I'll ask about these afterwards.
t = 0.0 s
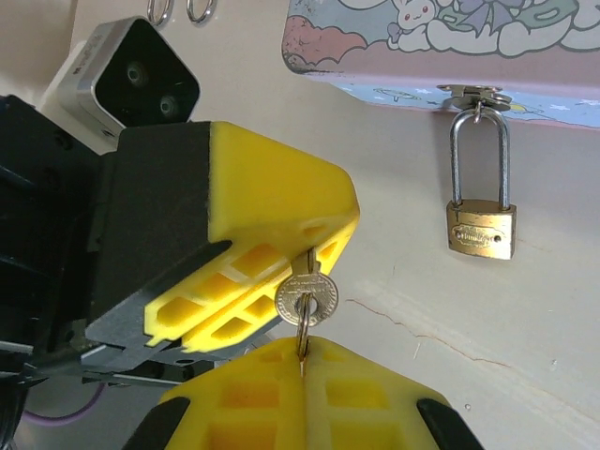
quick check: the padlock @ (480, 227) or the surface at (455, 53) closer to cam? the surface at (455, 53)
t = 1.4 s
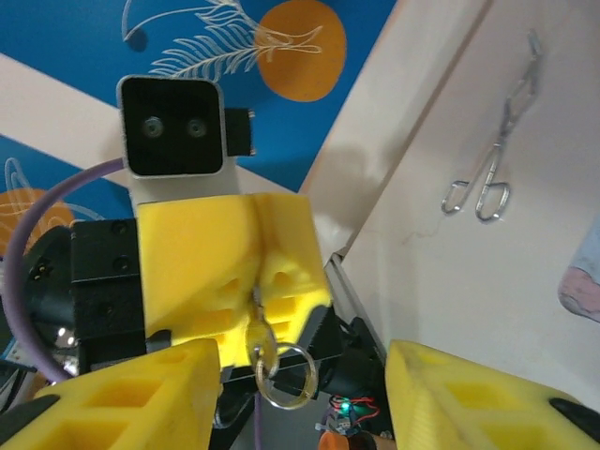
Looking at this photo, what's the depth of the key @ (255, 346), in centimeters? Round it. 11 centimetres
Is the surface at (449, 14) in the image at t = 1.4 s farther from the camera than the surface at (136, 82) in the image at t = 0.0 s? yep
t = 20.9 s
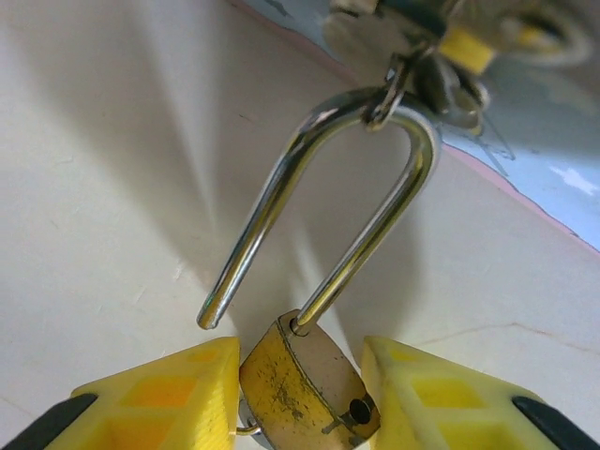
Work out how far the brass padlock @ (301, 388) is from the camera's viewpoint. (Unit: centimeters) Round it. 7 centimetres
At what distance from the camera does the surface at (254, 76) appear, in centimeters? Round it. 9 centimetres
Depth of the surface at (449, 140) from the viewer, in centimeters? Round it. 8 centimetres
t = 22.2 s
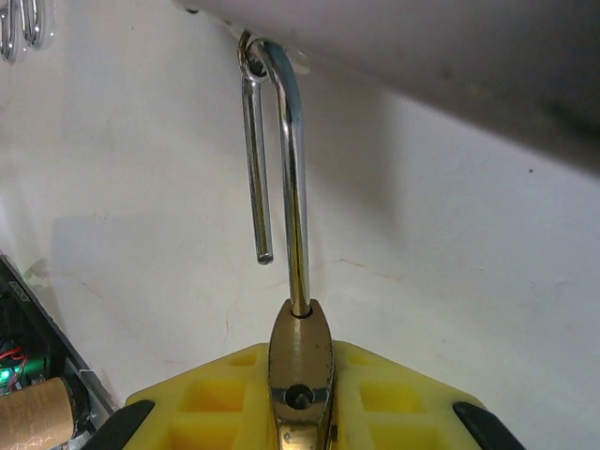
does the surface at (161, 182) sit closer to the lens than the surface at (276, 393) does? nope
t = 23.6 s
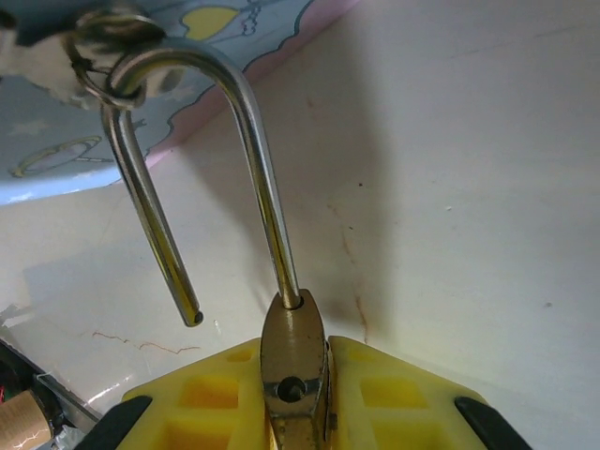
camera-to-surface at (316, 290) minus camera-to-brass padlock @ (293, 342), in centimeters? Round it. 2 centimetres
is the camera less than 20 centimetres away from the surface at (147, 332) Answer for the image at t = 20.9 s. yep
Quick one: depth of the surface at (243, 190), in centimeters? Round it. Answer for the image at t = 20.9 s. 9 centimetres
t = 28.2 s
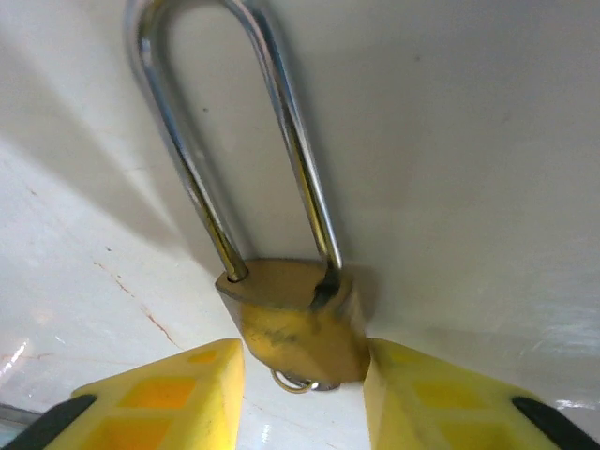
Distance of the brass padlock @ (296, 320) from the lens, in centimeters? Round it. 7 centimetres
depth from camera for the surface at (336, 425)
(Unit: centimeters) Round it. 13 centimetres
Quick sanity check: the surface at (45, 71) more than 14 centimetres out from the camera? nope
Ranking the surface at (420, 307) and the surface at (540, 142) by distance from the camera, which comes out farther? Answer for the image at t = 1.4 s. the surface at (420, 307)
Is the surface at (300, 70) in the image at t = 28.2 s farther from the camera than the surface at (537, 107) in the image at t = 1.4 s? nope
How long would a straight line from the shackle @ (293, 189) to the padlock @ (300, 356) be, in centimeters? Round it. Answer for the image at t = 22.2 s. 3 centimetres
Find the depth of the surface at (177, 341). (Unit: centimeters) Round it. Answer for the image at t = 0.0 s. 10 centimetres
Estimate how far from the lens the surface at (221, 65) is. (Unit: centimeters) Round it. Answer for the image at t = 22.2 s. 14 centimetres
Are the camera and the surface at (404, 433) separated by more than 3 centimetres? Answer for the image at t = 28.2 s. yep
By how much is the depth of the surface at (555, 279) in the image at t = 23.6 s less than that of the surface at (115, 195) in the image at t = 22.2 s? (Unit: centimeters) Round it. 14 centimetres
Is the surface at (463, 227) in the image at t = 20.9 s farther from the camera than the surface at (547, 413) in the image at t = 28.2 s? yep
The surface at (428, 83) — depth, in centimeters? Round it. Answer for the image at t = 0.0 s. 13 centimetres
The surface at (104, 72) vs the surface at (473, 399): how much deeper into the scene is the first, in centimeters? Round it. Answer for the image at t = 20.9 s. 3 centimetres
